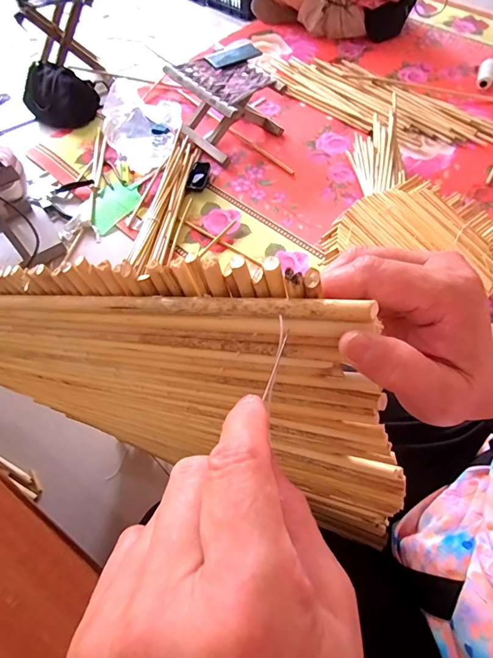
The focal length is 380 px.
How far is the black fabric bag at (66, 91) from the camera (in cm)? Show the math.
Opposite edges: (23, 95), (99, 96)
True size ≈ 23.9 cm
Size in the image = √((99 − 23)² + (96 − 95)²) = 76 px
Depth = focal length × true size ÷ size in the image = 380 × 23.9 ÷ 76 = 119.5 cm
